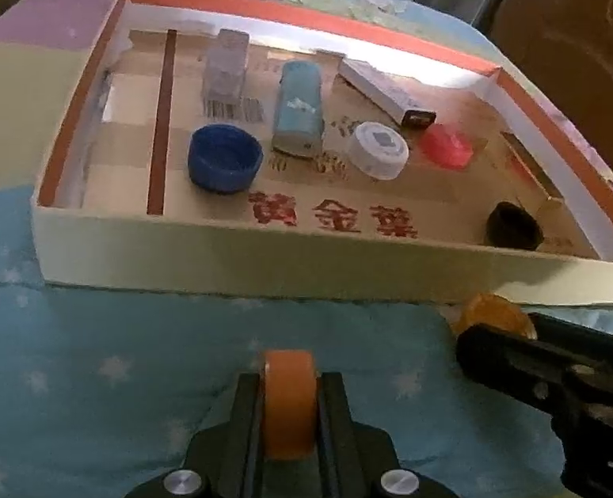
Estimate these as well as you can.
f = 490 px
depth difference (the spot at (361, 210) farther than the spot at (2, 492)) = 12.1 centimetres
